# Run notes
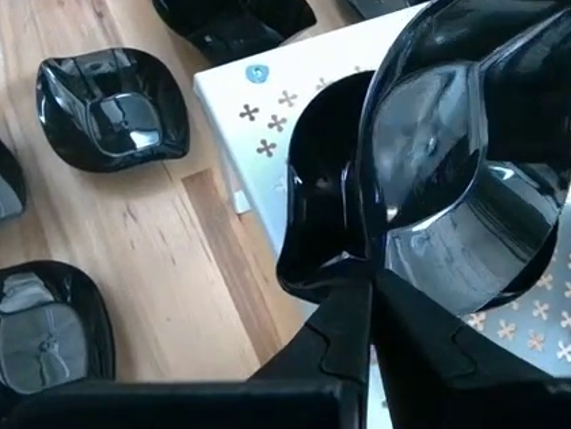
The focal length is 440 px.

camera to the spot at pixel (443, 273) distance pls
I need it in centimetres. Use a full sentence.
In this image, the depth of the spot at pixel (443, 273) is roughly 12.3 centimeters.
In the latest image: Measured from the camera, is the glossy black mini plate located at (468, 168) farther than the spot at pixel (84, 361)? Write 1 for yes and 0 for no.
0
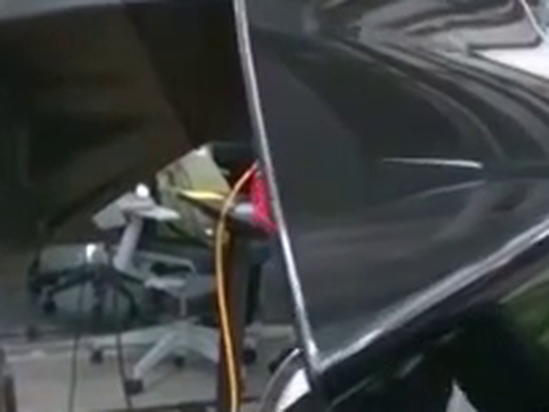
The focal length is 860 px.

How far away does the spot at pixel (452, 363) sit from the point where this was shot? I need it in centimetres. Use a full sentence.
Measured from the camera, the spot at pixel (452, 363) is 9.6 centimeters away.
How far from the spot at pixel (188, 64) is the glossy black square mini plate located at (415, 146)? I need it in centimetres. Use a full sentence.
Going straight from the glossy black square mini plate located at (415, 146) to the spot at pixel (188, 64) covers 5.2 centimeters.
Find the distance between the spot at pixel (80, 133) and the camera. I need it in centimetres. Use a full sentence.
The depth of the spot at pixel (80, 133) is 15.6 centimeters.
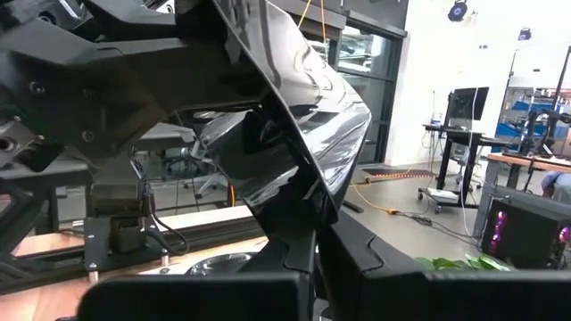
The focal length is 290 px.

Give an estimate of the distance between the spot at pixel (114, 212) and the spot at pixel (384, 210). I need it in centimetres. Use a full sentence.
The straight-line distance between the spot at pixel (114, 212) and the spot at pixel (384, 210) is 322.5 centimeters.
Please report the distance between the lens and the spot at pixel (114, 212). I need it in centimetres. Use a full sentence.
Relative to the camera, the spot at pixel (114, 212) sits at a depth of 48.0 centimeters.
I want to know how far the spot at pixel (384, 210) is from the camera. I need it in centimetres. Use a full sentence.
The spot at pixel (384, 210) appears at a camera distance of 335.2 centimeters.
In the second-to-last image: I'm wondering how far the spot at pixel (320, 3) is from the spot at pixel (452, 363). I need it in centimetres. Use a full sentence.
The estimated distance from the spot at pixel (320, 3) to the spot at pixel (452, 363) is 4.8 centimeters.
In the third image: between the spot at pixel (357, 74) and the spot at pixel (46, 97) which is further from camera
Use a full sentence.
Of the two, the spot at pixel (357, 74) and the spot at pixel (46, 97), the farther is the spot at pixel (357, 74).
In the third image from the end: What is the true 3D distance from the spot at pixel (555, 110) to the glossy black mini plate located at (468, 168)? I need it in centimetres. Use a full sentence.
The vector from the spot at pixel (555, 110) to the glossy black mini plate located at (468, 168) has a length of 2.9 centimeters.
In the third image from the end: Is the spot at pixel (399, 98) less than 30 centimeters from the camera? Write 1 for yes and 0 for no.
1
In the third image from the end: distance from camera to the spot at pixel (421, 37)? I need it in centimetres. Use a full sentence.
In camera coordinates, the spot at pixel (421, 37) has a depth of 11.0 centimeters.
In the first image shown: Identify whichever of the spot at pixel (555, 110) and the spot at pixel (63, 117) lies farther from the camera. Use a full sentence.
Between the spot at pixel (555, 110) and the spot at pixel (63, 117), the one lying at greater depth is the spot at pixel (63, 117).
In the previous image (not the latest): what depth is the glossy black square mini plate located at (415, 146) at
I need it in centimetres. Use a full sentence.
In camera coordinates, the glossy black square mini plate located at (415, 146) has a depth of 10.5 centimeters.
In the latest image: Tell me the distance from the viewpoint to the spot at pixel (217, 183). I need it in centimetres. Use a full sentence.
The distance between the lens and the spot at pixel (217, 183) is 341.7 centimeters.
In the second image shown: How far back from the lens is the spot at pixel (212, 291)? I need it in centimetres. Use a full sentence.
From where the picture was taken, the spot at pixel (212, 291) is about 317.0 centimeters away.
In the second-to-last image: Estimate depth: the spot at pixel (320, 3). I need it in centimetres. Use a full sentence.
The image puts the spot at pixel (320, 3) at a depth of 11.1 centimeters.
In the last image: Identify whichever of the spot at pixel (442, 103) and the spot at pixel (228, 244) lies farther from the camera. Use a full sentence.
Between the spot at pixel (442, 103) and the spot at pixel (228, 244), the more distant from the lens is the spot at pixel (442, 103).
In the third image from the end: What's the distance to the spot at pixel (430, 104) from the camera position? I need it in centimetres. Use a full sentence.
Relative to the camera, the spot at pixel (430, 104) sits at a depth of 11.7 centimeters.
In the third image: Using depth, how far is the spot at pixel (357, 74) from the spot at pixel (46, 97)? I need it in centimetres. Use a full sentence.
As the crow flies, the spot at pixel (357, 74) to the spot at pixel (46, 97) is 512.2 centimeters.
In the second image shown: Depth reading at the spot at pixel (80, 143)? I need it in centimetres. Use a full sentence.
The spot at pixel (80, 143) lies at roughly 15.7 centimeters from the camera.
